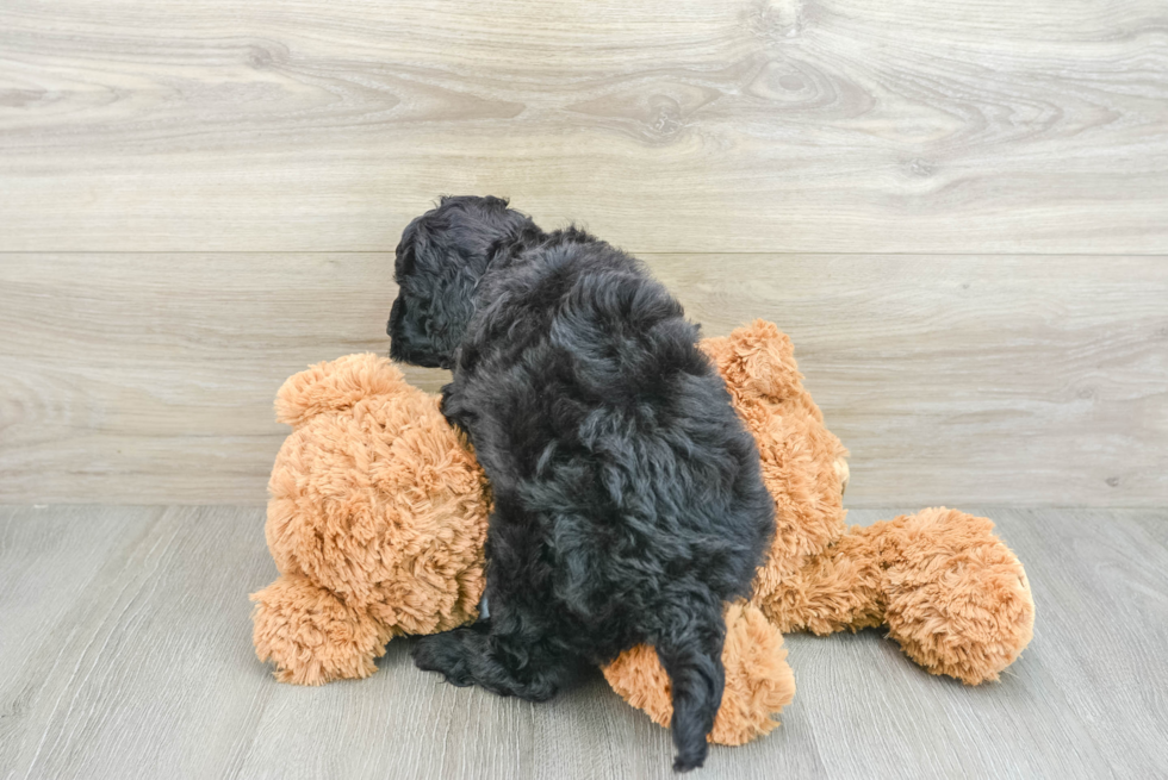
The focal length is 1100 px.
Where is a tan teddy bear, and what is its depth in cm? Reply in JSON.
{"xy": [430, 530], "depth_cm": 62.3}
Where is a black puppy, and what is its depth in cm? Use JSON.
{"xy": [583, 459], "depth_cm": 57.2}
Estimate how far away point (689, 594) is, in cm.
55.8
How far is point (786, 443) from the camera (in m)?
0.664
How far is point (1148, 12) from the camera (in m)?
0.755
